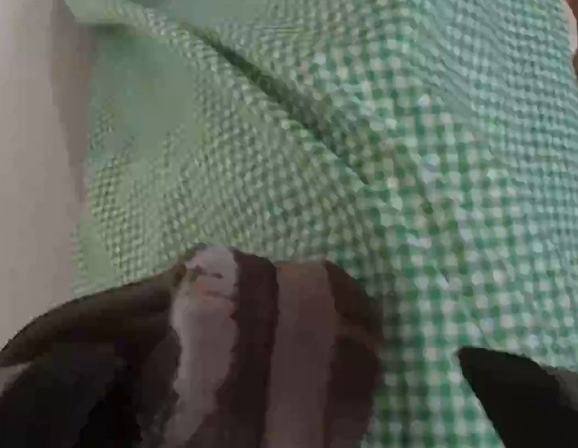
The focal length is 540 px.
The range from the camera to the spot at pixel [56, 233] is 43 cm.
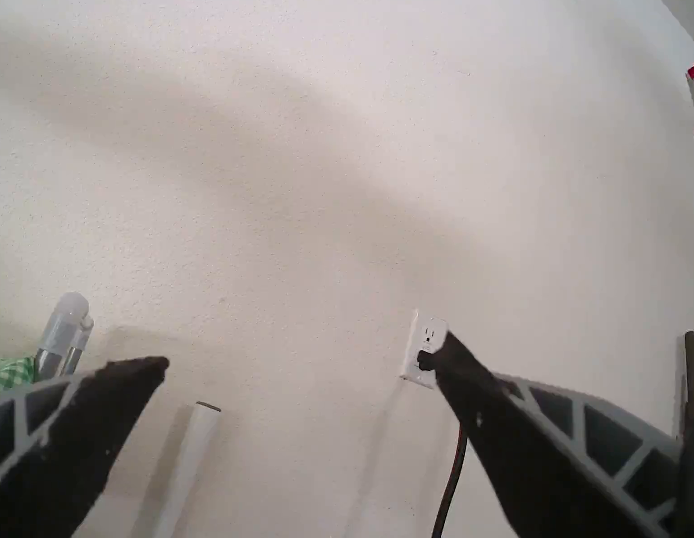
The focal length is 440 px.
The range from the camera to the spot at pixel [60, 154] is 49 cm.
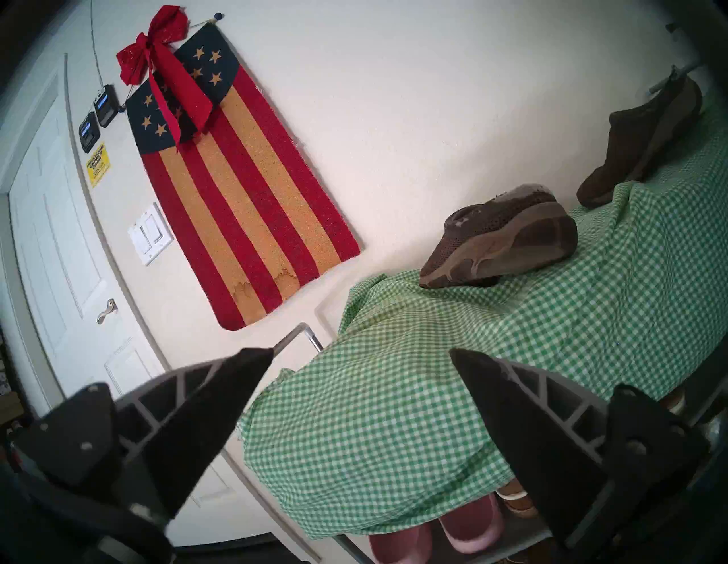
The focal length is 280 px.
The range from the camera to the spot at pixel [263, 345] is 60 cm.
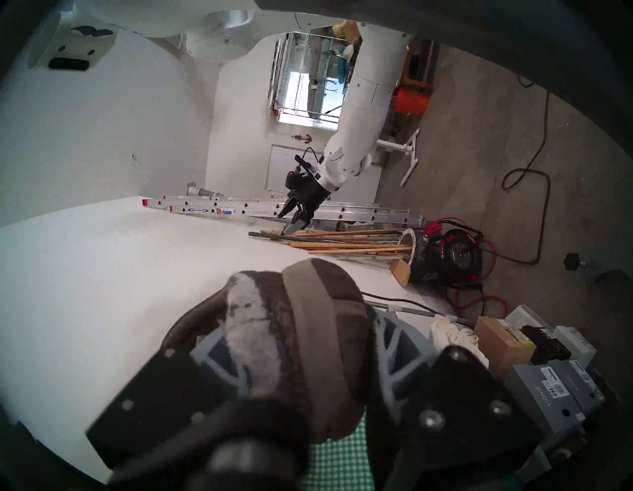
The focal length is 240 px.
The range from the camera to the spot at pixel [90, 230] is 143 cm.
